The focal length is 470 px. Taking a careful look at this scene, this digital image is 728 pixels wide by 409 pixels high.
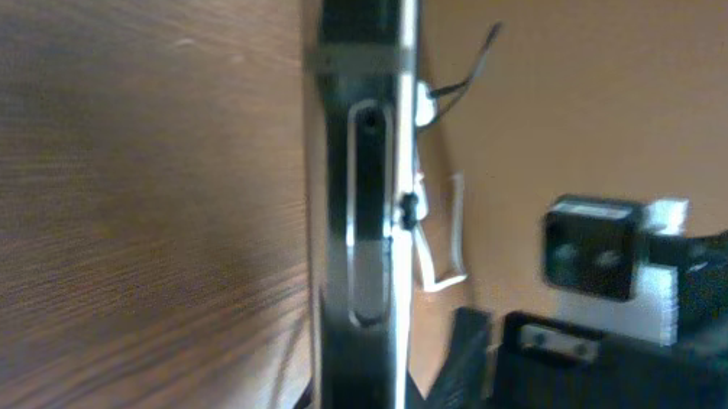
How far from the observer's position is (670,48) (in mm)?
712

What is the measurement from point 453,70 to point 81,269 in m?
0.773

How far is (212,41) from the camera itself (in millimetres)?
278

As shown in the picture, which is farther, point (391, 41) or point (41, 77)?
point (41, 77)

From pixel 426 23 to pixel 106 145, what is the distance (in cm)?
76.7

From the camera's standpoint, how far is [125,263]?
0.194 meters

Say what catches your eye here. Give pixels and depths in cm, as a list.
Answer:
- phone (359, 178): 5.5 cm

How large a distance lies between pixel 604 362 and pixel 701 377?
36 mm

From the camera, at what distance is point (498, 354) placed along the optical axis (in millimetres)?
232

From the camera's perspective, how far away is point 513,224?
0.842 metres

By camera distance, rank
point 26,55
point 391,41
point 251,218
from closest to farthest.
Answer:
point 391,41 < point 26,55 < point 251,218

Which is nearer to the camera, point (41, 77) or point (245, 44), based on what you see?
point (41, 77)

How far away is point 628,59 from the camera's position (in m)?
0.735

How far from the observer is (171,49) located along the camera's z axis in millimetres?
246

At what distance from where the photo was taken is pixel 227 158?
271mm

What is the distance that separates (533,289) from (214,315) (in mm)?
723

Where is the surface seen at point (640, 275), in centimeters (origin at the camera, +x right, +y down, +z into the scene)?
(12.2, 3.1, 20.3)

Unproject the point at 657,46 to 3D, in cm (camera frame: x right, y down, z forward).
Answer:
(45.2, -24.3, 71.8)
